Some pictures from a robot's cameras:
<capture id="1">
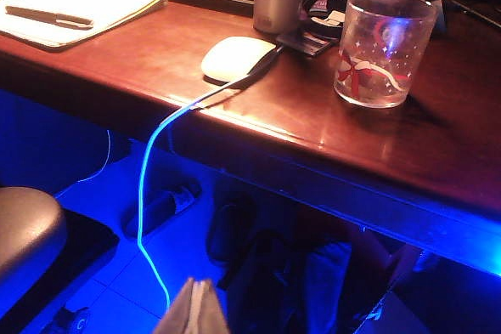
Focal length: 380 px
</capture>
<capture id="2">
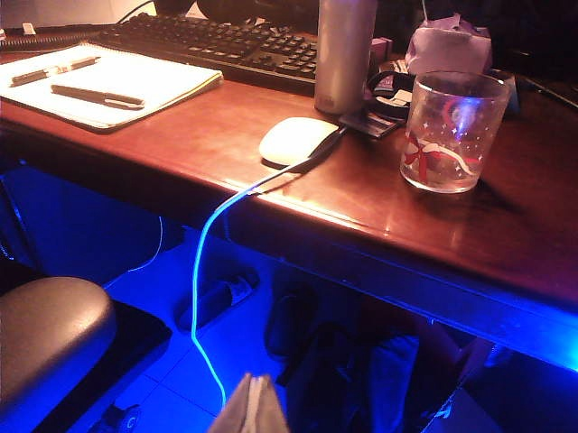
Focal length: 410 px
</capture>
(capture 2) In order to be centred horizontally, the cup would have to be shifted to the left.
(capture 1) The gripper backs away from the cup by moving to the left.
